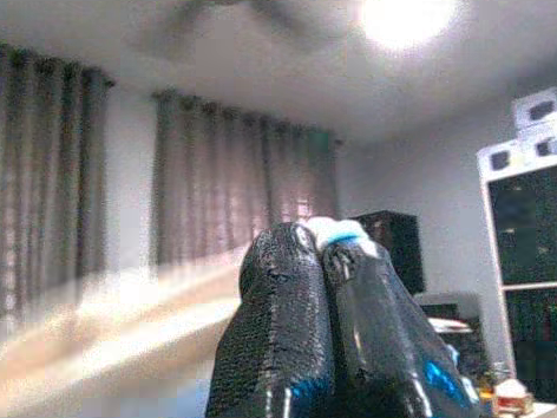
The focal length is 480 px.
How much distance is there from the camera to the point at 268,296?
6.8 cm

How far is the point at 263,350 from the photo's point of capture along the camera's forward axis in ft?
0.199

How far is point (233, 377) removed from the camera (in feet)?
0.198

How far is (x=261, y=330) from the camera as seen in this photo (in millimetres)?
63

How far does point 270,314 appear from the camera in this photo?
2.55 inches

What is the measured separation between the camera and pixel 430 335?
0.065 meters

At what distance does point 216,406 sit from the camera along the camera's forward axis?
6.0 centimetres

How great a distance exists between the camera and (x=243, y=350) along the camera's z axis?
62mm

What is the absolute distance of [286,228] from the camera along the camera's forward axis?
0.090 metres
